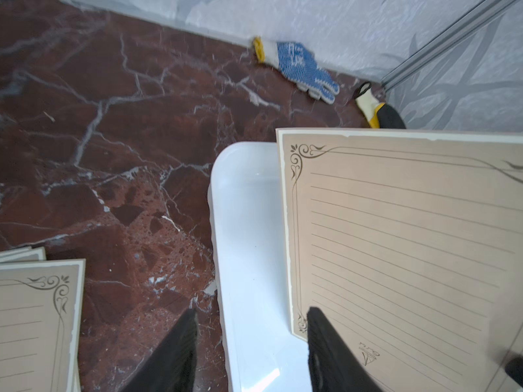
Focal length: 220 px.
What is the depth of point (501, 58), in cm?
48.2
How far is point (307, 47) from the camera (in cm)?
49.4
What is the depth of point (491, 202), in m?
0.12
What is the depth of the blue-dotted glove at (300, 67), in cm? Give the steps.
True size ≈ 20.8 cm
Edge pixels: (257, 37), (338, 93)
Apparent size = √((338 − 257)² + (93 − 37)²) = 98 px
Depth = focal length × true size / apparent size = 220 × 20.8 / 98 = 46.7 cm
